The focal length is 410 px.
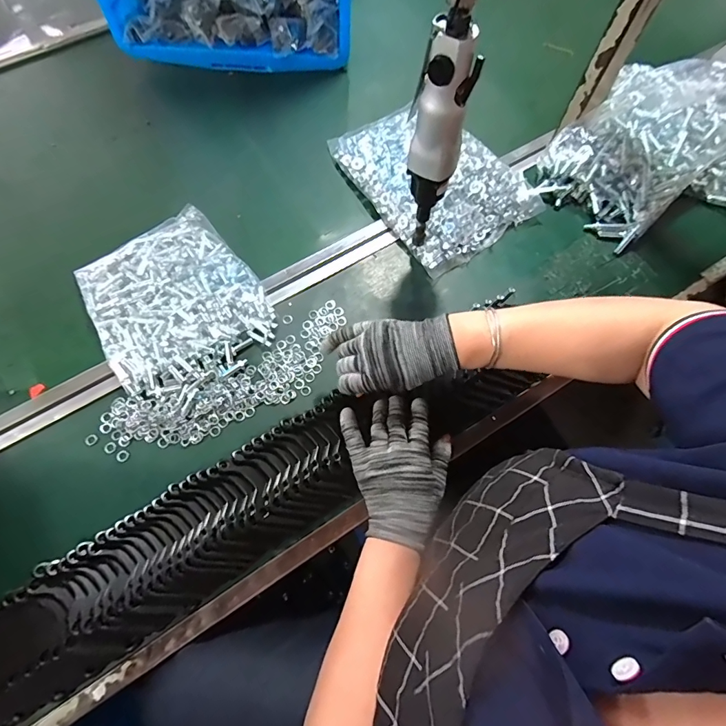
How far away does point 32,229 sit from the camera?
0.591 meters

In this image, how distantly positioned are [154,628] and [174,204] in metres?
0.525

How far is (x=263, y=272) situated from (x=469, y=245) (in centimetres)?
28.4

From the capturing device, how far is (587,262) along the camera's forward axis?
0.568 metres

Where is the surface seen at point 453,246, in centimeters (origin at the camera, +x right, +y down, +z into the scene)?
(12.3, -15.8, 56.1)

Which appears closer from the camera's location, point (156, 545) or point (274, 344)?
point (156, 545)

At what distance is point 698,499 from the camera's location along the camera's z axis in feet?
0.716

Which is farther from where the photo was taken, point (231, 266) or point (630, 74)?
point (630, 74)

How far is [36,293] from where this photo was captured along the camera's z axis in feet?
1.777

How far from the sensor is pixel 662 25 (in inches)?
37.85

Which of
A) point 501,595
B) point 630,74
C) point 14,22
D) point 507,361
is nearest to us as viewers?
point 501,595

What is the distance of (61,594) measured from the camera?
40.0cm

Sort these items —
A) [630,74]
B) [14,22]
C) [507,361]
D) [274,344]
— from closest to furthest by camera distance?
1. [507,361]
2. [274,344]
3. [630,74]
4. [14,22]

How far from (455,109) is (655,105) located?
0.421 meters

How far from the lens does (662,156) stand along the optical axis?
561mm

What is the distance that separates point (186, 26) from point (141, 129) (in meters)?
0.184

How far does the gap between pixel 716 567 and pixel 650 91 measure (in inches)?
26.59

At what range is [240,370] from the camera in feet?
1.663

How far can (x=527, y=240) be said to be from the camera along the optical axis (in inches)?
23.18

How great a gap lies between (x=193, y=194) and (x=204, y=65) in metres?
0.278

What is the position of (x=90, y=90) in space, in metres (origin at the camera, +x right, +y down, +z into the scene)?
(-0.469, -0.469, 0.709)

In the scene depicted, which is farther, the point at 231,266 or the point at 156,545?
the point at 231,266

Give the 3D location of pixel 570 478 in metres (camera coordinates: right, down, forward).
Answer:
(0.140, 0.078, 0.278)
